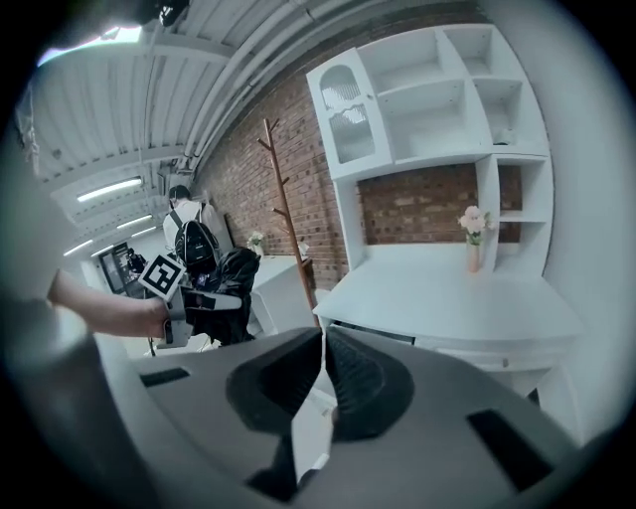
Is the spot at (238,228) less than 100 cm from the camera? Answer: No
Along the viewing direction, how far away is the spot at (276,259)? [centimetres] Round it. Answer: 150 cm
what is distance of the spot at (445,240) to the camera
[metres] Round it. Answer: 0.76 m
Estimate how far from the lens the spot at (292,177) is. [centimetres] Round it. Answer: 119 cm
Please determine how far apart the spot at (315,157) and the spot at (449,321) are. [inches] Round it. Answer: 49 in
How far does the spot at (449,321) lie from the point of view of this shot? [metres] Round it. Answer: 0.36 m
